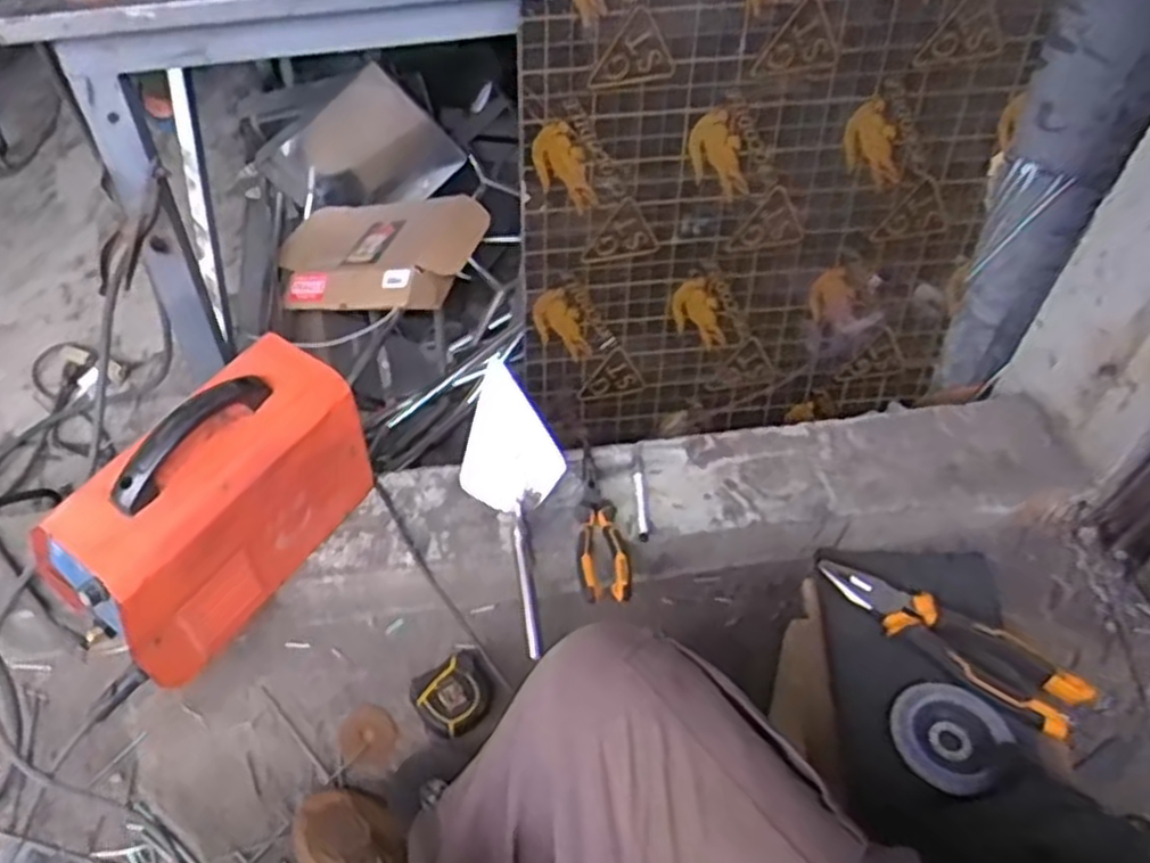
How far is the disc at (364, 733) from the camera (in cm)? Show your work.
Edges: (369, 704), (369, 770)
True span across the view ≈ 7.5 cm
Span in pixels = 770 − 704 = 66 px
Focal length ≈ 860 px
Depth = focal length × true span ÷ span in pixels = 860 × 7.5 ÷ 66 = 97.7 cm
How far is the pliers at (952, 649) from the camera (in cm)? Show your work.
Edges: (816, 554), (1070, 715)
True span across the view ≈ 23.3 cm
Span in pixels = √((1070 − 816)² + (715 − 554)²) = 301 px
Depth = focal length × true span ÷ span in pixels = 860 × 23.3 ÷ 301 = 66.6 cm
